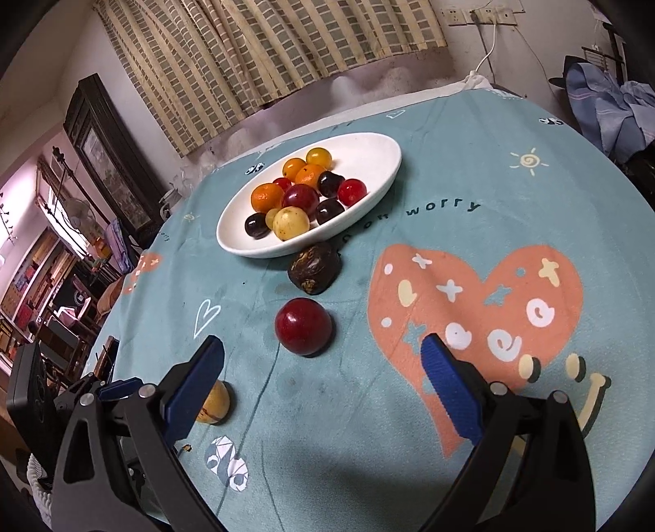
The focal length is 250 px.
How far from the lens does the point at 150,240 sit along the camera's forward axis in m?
1.59

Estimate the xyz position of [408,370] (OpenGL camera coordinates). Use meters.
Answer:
(0.049, -0.060, -0.133)

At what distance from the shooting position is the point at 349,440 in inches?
4.62

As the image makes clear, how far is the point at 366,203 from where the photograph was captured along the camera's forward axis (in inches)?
8.34

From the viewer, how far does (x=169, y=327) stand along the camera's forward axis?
0.28m

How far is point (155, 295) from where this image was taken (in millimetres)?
350

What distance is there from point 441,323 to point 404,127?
0.35 m

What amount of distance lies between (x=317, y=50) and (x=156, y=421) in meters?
1.17

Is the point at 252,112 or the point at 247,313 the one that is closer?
the point at 247,313

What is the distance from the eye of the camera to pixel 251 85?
0.79m

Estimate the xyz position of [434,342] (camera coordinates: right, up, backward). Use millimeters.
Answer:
(47, -32, -97)

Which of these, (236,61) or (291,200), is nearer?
(291,200)

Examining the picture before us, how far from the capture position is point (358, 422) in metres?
0.12

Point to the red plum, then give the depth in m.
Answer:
[303, 332], 0.154 m

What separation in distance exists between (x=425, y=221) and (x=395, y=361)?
4.92 inches

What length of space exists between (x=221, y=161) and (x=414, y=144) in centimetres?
129.8

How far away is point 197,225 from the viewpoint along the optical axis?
45.9 cm

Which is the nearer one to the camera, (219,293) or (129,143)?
(219,293)

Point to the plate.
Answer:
(381, 180)
